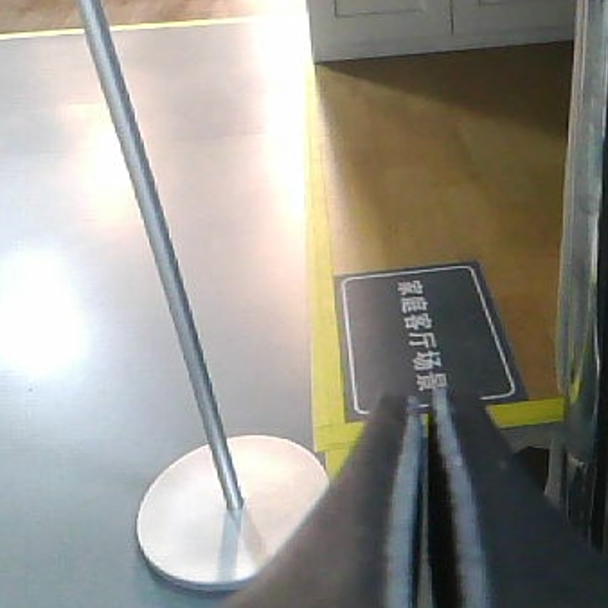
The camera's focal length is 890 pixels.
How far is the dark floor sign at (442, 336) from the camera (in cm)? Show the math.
True size ≈ 30.1 cm
Edges: (343, 348), (503, 330)
Apparent size = sqrt((503 - 343)^2 + (348 - 330)^2) = 161 px
Depth = focal length * true size / apparent size = 890 * 30.1 / 161 = 166.4 cm
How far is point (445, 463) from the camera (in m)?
0.100
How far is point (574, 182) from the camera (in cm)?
103.1
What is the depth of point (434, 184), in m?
2.215
